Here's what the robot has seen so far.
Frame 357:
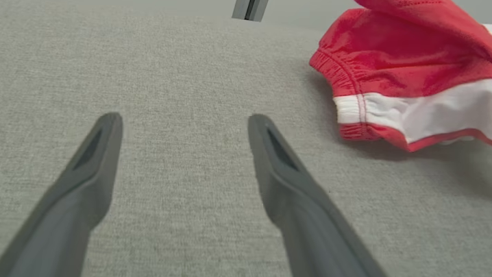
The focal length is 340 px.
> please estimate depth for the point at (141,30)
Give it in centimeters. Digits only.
30.3
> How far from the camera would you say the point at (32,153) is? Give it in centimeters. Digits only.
16.9
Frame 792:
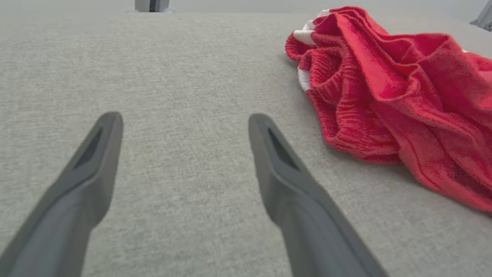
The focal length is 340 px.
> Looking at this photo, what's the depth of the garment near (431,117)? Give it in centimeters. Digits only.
19.3
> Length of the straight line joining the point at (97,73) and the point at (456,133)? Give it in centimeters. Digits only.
21.8
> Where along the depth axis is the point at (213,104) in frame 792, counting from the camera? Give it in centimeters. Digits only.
21.5
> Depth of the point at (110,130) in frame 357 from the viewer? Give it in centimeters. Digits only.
9.0
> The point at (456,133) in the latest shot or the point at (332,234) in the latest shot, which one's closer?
point at (332,234) in the latest shot
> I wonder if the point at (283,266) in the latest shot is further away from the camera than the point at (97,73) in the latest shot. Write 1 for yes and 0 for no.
0
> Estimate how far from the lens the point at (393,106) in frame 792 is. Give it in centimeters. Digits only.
19.5
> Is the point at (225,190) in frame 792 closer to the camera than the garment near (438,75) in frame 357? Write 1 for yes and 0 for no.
1
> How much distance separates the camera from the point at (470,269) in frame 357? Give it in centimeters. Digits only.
20.1
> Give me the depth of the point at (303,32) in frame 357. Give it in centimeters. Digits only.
40.0
